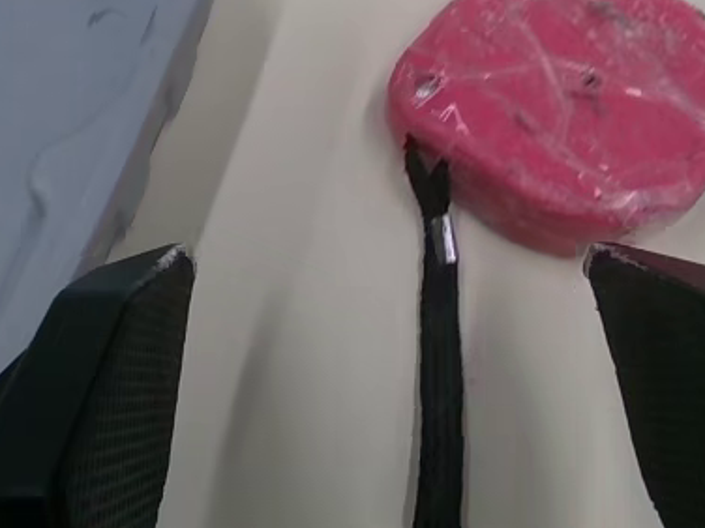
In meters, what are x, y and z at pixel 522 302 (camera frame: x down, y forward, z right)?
(0.007, 0.140, 0.032)

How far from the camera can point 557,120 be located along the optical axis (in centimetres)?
13.6

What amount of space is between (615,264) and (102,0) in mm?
114

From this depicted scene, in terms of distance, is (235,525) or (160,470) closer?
(160,470)

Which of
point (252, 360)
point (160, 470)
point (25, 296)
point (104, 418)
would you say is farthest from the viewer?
point (252, 360)

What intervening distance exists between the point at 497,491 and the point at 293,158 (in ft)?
0.236

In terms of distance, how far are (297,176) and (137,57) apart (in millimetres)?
40

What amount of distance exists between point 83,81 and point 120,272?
0.070m

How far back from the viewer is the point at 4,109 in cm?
13.7

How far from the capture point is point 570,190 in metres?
0.132

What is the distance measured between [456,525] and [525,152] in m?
0.066

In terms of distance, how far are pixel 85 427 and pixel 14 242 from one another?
7.7 cm

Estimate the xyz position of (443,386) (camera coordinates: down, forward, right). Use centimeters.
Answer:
(2.2, 13.3, 1.6)

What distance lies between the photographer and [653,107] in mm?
138

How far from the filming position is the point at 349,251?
140mm

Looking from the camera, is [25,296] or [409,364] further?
[409,364]

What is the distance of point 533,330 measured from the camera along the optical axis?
138 mm

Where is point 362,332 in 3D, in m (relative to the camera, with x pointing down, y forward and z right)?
(0.013, 0.135, 0.002)

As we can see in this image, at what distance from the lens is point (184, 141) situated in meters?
0.144

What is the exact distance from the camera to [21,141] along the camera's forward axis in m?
0.135

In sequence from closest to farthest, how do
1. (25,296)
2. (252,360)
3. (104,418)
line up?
(104,418) < (25,296) < (252,360)

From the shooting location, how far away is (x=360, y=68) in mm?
154

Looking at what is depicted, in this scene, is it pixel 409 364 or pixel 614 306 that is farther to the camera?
pixel 409 364
